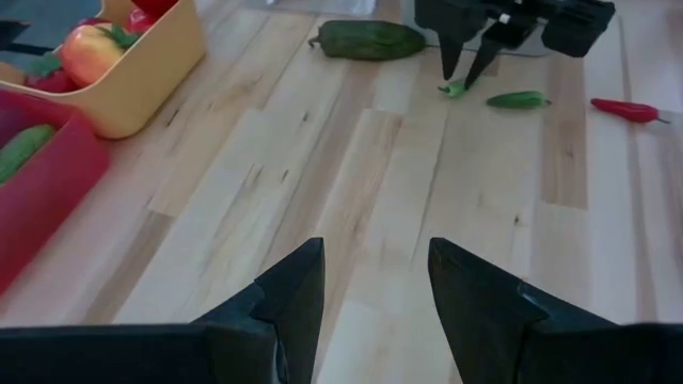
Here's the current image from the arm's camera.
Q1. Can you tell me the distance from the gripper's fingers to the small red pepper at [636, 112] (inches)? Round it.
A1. 14

